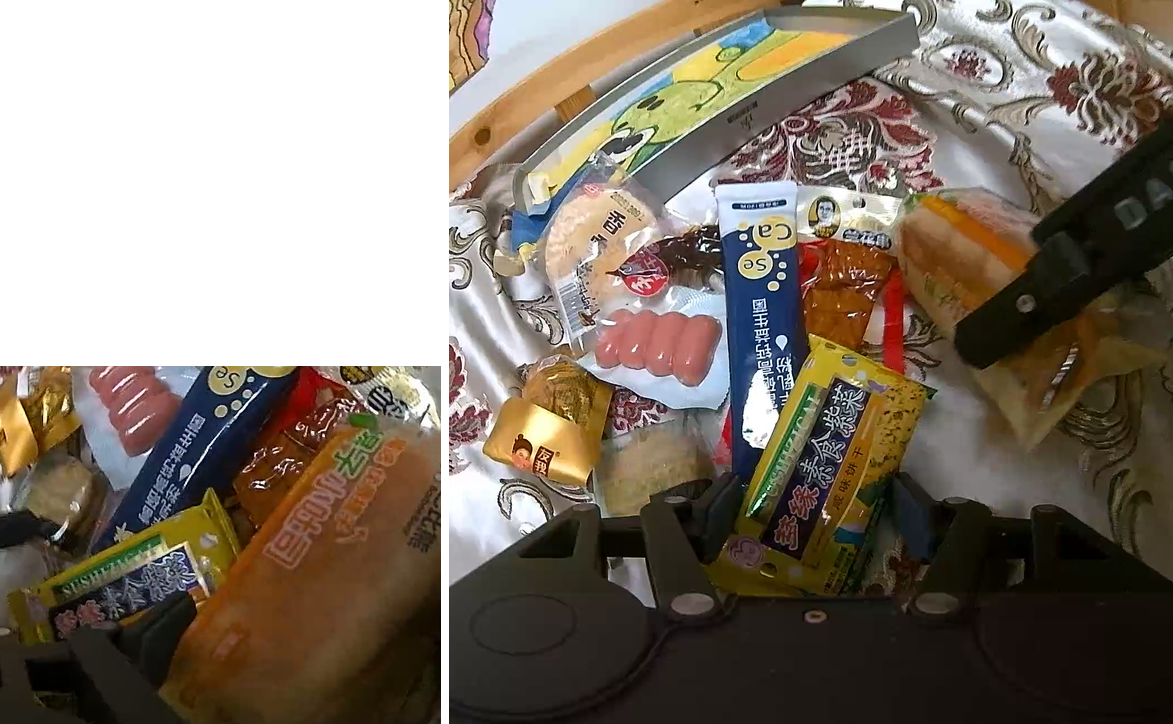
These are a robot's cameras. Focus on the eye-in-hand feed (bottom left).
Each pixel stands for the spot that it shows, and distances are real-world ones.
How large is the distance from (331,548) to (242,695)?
0.040m

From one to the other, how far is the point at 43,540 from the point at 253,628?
152 millimetres

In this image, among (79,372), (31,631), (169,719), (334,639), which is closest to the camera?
(169,719)

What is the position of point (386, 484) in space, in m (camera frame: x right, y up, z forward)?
(0.040, 0.014, 0.113)

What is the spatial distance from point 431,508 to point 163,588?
0.107 m

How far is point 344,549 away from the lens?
112mm

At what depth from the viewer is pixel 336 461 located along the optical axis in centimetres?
12.1

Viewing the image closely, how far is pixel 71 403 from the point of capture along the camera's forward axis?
254 millimetres

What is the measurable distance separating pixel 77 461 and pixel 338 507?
165 millimetres

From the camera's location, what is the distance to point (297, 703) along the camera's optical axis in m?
0.105

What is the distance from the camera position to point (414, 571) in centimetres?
10.5

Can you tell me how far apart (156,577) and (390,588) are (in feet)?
0.335

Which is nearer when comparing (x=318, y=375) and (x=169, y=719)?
(x=169, y=719)

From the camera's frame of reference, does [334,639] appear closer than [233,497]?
Yes

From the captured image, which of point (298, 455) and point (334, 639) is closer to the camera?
point (334, 639)

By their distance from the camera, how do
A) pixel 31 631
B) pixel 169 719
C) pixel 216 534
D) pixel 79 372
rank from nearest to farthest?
pixel 169 719 < pixel 216 534 < pixel 31 631 < pixel 79 372

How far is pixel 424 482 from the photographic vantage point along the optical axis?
11.0cm

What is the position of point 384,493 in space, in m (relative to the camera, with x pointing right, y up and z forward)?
(0.039, 0.012, 0.113)

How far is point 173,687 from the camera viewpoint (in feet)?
0.384

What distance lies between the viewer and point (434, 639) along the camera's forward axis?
0.378ft

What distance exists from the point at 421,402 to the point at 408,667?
0.111 m

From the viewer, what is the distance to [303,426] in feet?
0.631

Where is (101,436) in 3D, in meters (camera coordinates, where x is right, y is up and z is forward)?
(-0.061, 0.053, 0.238)
